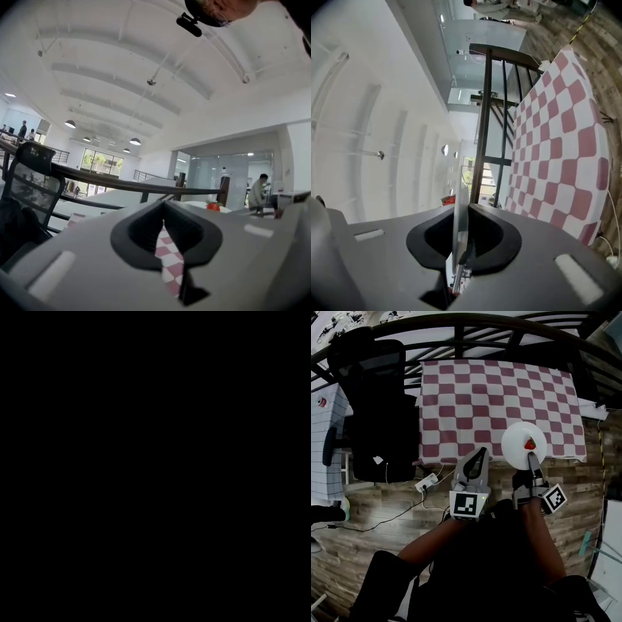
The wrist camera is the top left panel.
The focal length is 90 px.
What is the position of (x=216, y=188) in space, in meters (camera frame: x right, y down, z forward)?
(2.636, 1.437, 3.438)

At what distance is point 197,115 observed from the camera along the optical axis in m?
2.65

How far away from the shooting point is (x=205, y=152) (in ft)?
13.31

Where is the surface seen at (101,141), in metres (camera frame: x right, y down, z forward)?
(-3.415, -0.893, 5.298)

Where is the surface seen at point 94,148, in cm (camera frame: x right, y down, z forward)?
(-390.8, -44.5, 530.6)

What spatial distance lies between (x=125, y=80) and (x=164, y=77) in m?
1.31

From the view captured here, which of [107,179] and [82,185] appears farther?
[82,185]

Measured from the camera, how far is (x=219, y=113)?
190.6 cm

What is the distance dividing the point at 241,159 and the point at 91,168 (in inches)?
304.96

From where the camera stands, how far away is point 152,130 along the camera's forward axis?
16.391 feet

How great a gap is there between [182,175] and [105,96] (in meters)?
4.35

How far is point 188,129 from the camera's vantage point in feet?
9.66

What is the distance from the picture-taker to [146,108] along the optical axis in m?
3.65

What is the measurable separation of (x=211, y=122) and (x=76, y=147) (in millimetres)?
7192

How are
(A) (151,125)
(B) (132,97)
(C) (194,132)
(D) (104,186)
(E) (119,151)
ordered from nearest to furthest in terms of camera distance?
(D) (104,186), (C) (194,132), (B) (132,97), (A) (151,125), (E) (119,151)

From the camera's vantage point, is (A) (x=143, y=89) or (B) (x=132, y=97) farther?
(B) (x=132, y=97)

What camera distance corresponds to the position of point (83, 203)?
54.9 cm

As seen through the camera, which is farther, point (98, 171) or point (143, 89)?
point (98, 171)

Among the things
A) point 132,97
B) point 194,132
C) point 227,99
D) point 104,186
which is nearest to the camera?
point 104,186

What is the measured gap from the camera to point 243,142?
8.653ft

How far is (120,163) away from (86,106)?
12.278 ft

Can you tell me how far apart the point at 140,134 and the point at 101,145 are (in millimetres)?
2563

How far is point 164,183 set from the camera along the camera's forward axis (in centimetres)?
252.6
